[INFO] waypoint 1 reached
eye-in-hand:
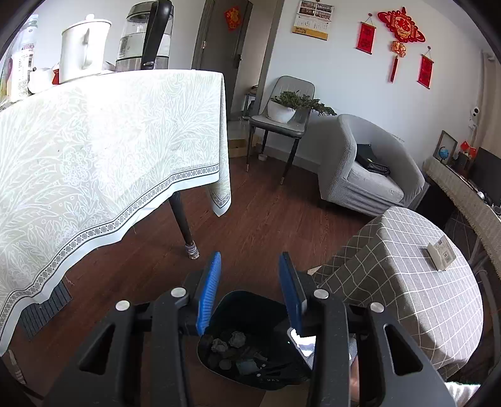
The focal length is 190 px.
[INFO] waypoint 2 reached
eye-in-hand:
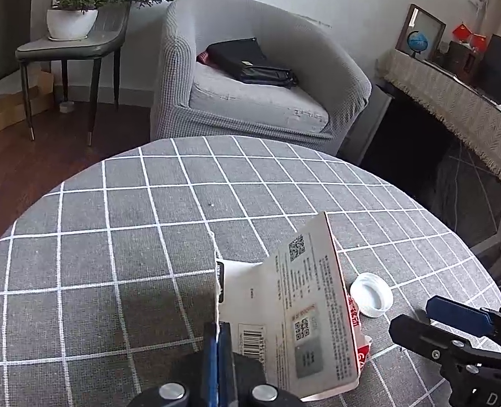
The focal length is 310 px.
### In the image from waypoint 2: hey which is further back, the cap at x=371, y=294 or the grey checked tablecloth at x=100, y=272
The cap

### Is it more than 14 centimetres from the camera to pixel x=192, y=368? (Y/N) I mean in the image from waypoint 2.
N

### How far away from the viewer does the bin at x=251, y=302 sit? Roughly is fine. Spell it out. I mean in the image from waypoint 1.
Forty-six centimetres

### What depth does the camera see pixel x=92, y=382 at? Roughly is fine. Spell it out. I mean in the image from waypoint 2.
Ten centimetres

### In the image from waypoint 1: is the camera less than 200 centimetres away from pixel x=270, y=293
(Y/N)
Y

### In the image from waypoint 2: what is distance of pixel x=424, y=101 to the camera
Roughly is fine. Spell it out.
One hundred ten centimetres

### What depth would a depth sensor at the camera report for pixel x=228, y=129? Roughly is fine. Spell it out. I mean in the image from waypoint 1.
Two hundred forty-five centimetres

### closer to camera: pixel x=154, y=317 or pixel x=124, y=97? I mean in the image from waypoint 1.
Pixel x=154, y=317

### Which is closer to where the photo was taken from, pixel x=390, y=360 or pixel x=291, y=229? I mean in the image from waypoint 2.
Pixel x=390, y=360

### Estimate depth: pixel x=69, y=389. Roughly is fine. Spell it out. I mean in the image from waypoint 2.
Ten centimetres

